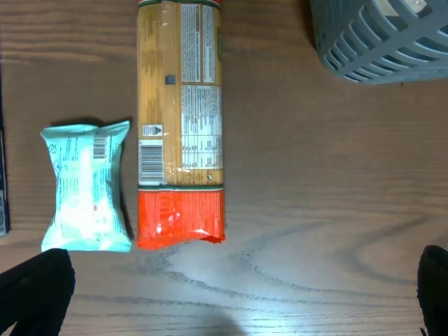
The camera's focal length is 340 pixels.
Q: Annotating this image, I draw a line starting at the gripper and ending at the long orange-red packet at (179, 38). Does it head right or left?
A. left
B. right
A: A
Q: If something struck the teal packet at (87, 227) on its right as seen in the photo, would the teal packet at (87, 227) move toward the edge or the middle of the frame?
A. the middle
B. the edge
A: B
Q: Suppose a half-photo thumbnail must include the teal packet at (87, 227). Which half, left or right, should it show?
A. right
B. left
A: B
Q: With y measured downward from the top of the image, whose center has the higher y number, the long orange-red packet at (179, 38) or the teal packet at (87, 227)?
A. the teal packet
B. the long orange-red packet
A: A
